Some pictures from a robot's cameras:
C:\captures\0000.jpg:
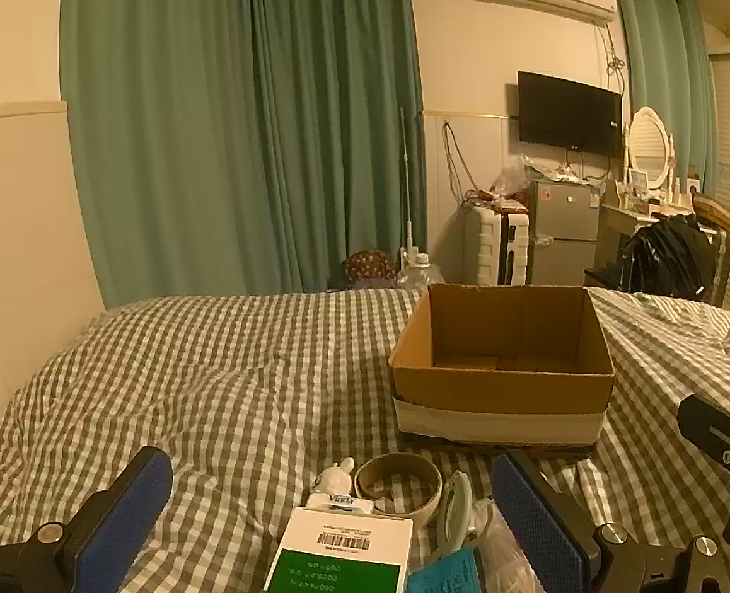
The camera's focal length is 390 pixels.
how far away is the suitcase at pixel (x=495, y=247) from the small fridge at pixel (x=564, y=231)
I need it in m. 0.43 m or so.
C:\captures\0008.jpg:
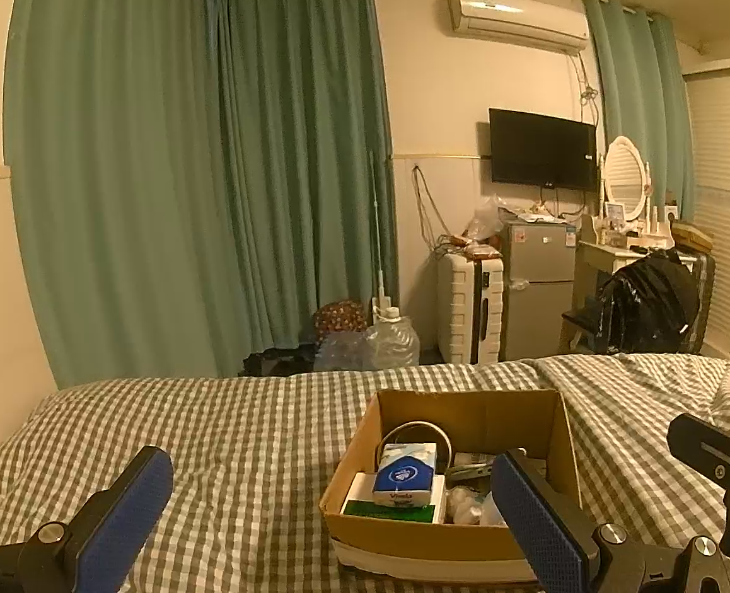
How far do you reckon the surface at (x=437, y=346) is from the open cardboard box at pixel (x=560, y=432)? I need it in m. Best guess: 2.03 m.
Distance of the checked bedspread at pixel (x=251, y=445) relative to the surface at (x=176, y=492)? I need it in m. That's roughly 0.13 m.
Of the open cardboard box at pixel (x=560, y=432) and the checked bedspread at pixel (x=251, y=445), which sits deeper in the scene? Looks like the checked bedspread.
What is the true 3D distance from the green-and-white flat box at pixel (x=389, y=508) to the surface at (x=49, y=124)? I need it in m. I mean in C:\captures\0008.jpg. The distance is about 1.08 m.
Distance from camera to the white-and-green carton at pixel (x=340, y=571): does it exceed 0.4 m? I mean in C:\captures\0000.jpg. no
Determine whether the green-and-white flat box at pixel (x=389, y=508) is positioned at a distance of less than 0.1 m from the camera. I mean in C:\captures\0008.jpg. no
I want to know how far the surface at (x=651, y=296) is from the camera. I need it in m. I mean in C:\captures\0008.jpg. Maybe 1.12 m.
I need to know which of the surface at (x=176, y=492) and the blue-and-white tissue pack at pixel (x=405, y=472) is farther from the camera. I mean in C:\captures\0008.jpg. Probably the surface at (x=176, y=492).
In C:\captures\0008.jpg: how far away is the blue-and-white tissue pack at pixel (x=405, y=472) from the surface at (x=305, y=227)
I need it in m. Estimated: 2.06 m.
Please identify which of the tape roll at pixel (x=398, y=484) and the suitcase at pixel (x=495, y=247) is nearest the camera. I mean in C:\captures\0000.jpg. The tape roll, by the look of it.
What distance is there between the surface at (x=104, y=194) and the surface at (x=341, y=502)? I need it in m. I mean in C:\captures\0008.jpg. roughly 1.07 m
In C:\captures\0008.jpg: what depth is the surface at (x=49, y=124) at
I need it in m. 0.66 m or so.
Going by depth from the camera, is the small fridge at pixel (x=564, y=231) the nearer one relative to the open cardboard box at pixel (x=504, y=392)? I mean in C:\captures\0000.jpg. no
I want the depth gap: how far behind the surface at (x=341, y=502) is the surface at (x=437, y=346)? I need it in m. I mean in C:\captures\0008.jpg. Roughly 2.05 m.
